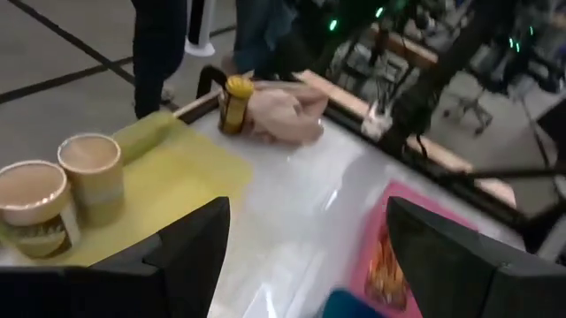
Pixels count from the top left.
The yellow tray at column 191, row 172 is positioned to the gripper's left.
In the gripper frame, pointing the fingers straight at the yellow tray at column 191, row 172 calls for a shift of 166 millimetres left and 124 millimetres down.
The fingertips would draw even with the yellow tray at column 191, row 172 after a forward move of 343 millimetres.
